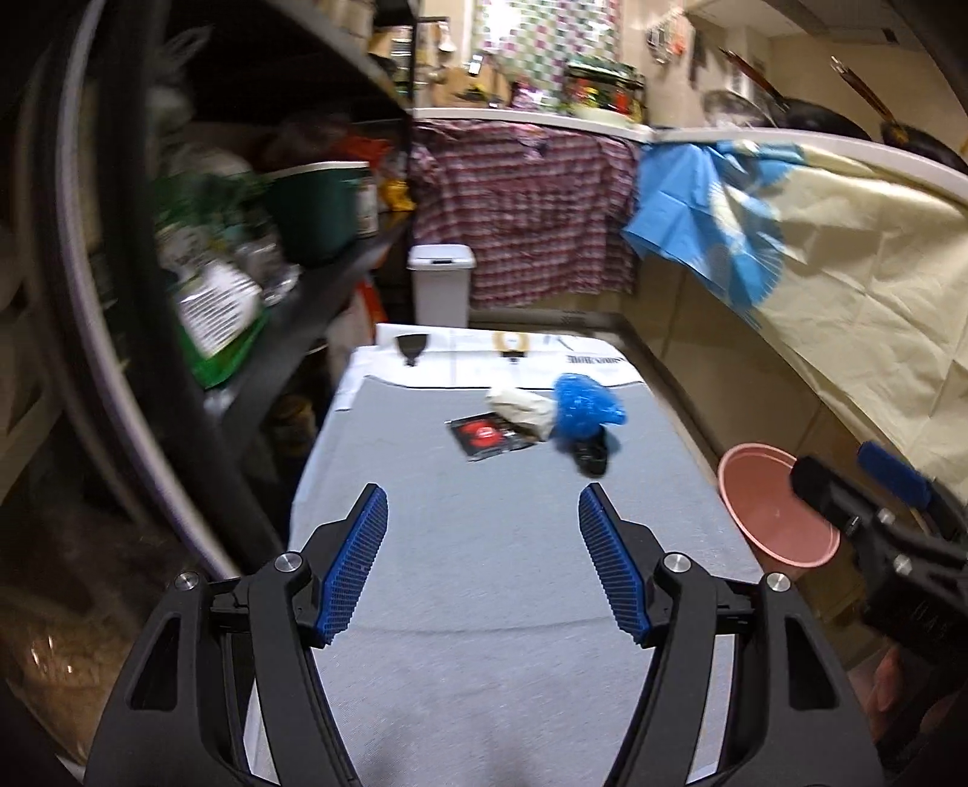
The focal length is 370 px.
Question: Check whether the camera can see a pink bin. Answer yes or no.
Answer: Yes.

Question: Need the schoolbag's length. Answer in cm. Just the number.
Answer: No schoolbag in view.

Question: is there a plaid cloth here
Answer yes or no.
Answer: Yes.

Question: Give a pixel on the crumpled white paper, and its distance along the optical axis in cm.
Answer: (522, 409), 44.8 centimetres

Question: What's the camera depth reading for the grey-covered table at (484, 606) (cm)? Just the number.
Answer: 27.2

